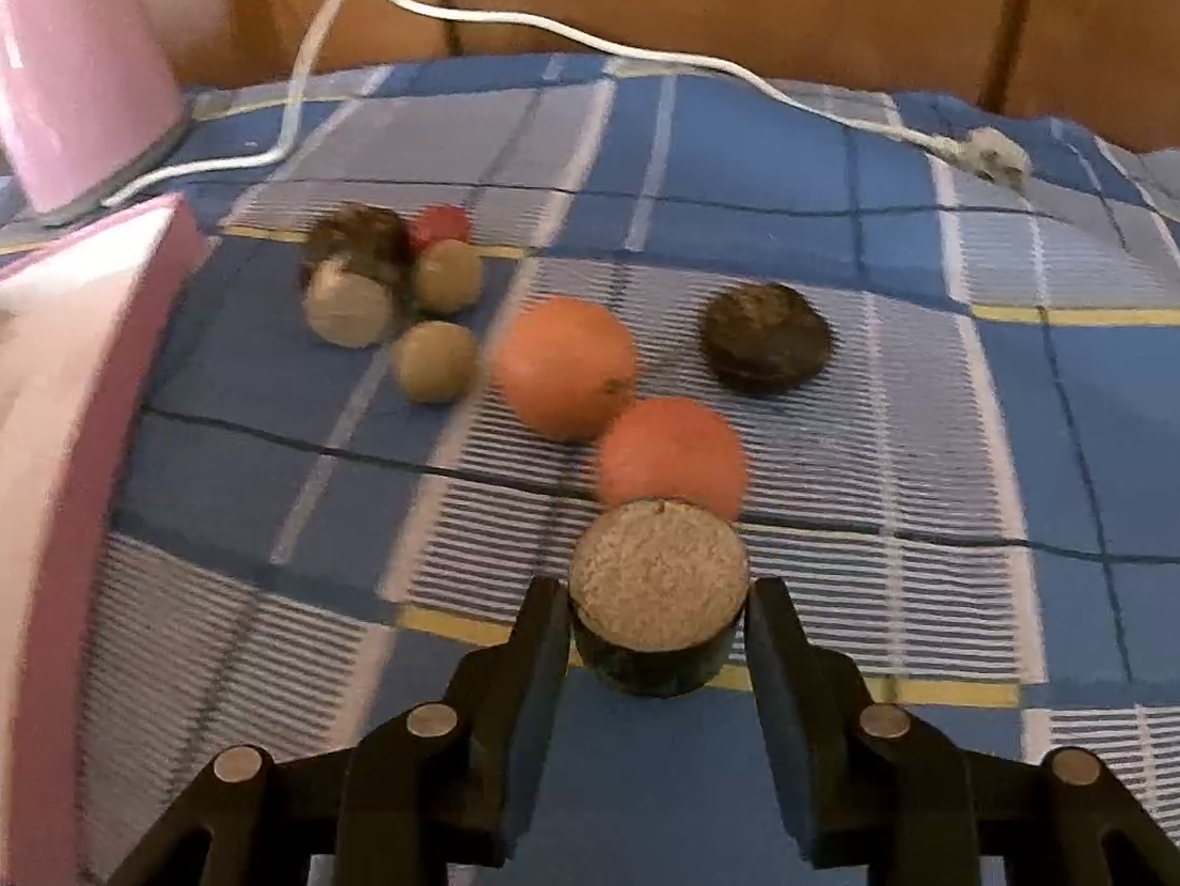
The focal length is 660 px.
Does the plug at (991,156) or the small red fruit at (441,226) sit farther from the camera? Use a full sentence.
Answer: Ranking the plug at (991,156) and the small red fruit at (441,226) by depth, the farther comes out as the plug.
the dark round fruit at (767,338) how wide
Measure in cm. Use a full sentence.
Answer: A grasp on the dark round fruit at (767,338) requires a jaw opening of about 4 cm.
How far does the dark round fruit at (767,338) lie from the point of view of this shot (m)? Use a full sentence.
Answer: The distance between the lens and the dark round fruit at (767,338) is 0.20 m.
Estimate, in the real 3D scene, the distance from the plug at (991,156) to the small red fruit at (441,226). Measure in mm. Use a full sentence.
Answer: The actual distance between the plug at (991,156) and the small red fruit at (441,226) is close to 266 mm.
